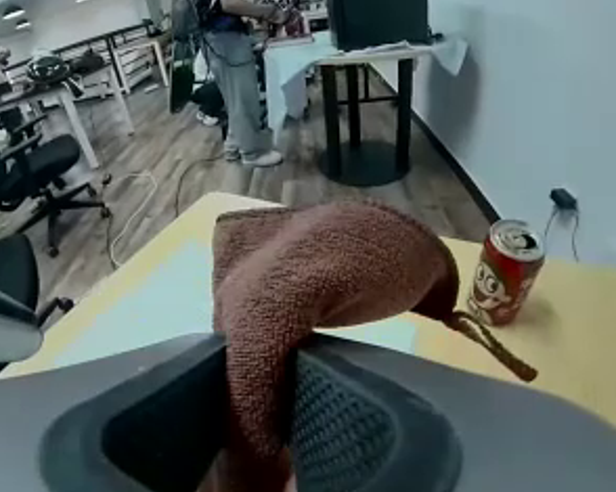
### What distance separates the spot at pixel [346, 158] from the camera? Reply in plain English.
The scene depth at the spot at pixel [346, 158] is 1.94 meters.

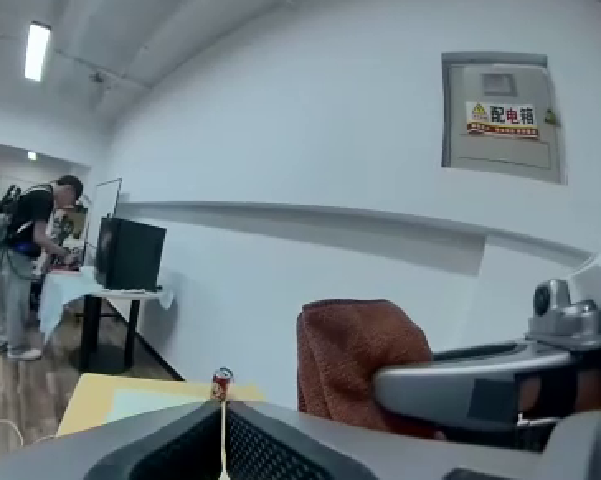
### What distance separates the spot at pixel [208, 301] from the camera? Reply in plain English.
The scene depth at the spot at pixel [208, 301] is 1.63 meters.

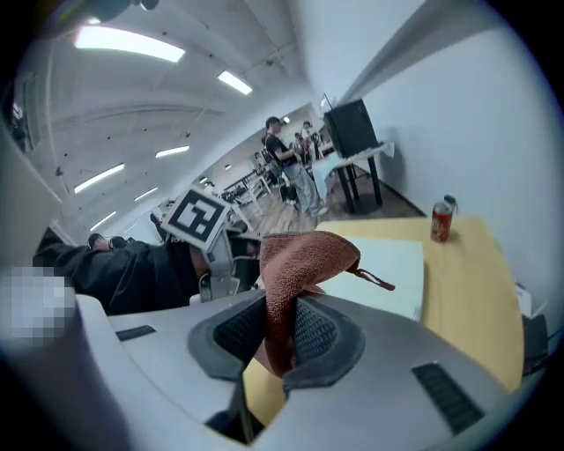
### What distance separates the spot at pixel [342, 212] from the camera? Reply in plain English.
The scene depth at the spot at pixel [342, 212] is 1.82 meters.

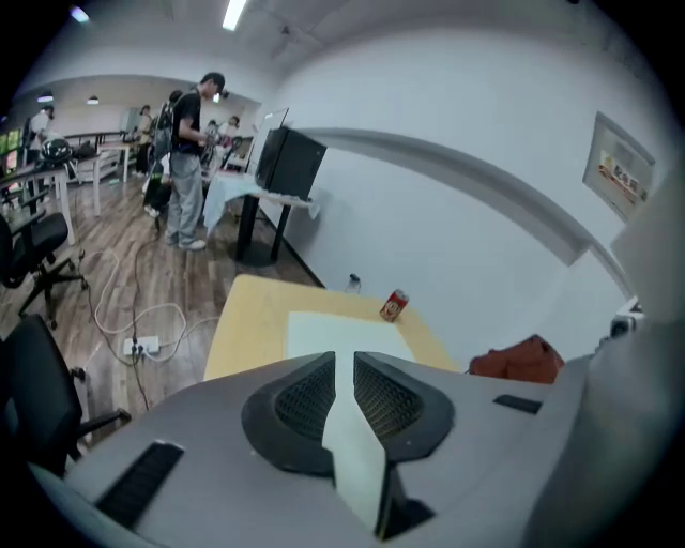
### What distance separates the spot at pixel [437, 271] from the camera? Reply in plain English.
The scene depth at the spot at pixel [437, 271] is 0.92 meters.

